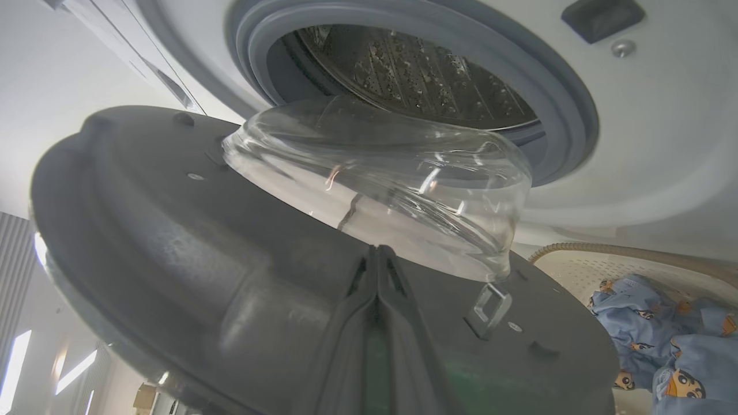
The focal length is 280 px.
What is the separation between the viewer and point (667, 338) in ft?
1.046

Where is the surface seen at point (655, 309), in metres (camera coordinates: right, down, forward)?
(0.410, 0.113, 0.384)

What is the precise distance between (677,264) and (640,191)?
0.562 ft

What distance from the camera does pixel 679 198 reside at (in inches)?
9.07

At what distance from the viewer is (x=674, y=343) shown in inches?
12.16

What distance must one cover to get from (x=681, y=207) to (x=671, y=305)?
22.3 cm

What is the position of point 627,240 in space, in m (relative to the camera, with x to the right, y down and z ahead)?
(0.329, 0.013, 0.347)

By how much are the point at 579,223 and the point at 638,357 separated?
0.622 ft

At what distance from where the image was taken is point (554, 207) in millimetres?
354

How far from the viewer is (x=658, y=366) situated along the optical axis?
1.062 ft

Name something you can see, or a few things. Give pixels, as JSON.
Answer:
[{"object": "bulging glass window", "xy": [375, 184]}, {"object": "steel drum", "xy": [415, 74]}]

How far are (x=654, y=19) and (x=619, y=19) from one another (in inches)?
0.51

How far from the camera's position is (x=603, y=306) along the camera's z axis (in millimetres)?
421

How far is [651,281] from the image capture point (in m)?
0.392

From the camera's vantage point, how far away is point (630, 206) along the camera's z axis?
277 mm
